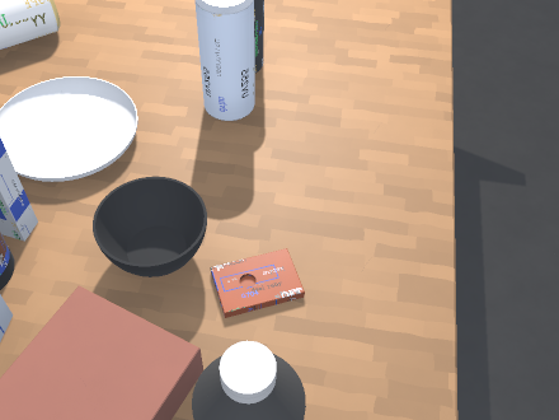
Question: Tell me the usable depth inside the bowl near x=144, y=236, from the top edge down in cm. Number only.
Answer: 4

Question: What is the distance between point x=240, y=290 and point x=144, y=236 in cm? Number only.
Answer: 10

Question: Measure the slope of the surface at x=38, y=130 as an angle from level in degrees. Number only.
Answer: 0

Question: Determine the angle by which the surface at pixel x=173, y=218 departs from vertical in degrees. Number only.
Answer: 34

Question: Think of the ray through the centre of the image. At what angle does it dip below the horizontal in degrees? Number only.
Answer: 51

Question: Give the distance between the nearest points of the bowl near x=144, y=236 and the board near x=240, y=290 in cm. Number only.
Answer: 2

